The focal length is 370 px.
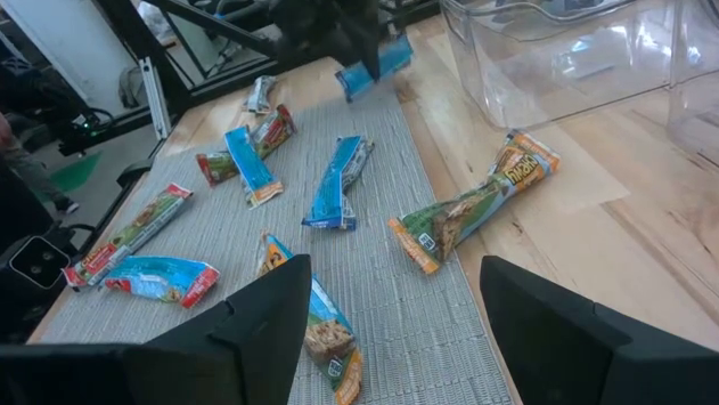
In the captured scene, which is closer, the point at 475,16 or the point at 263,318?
the point at 263,318

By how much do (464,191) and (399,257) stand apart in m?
0.079

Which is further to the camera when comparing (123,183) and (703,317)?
(123,183)

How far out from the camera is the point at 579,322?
6.6 centimetres

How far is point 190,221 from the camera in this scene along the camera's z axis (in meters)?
0.389

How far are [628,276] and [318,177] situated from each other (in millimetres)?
267

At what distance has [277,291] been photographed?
0.079m

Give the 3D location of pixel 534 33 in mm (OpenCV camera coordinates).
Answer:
(139, -134, 291)

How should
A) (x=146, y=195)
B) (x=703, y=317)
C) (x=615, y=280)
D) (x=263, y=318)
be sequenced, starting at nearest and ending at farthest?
(x=263, y=318), (x=703, y=317), (x=615, y=280), (x=146, y=195)

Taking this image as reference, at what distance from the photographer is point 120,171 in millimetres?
600

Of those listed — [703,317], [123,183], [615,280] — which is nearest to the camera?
[703,317]

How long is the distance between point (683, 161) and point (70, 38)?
13.040ft

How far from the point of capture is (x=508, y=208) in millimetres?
264

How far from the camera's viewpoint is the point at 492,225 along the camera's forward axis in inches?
10.12

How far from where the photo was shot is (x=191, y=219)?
0.392 metres

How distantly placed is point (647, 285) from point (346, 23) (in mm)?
361

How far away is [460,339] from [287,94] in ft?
1.622

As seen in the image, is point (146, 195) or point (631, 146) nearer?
point (631, 146)

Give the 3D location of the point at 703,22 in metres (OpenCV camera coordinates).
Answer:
(0.230, -0.121, 0.246)

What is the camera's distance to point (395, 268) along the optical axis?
256 mm

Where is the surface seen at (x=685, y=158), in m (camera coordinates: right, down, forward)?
(0.222, -0.030, 0.248)

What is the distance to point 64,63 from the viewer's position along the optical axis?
117.35 inches

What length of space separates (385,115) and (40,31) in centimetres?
366.8
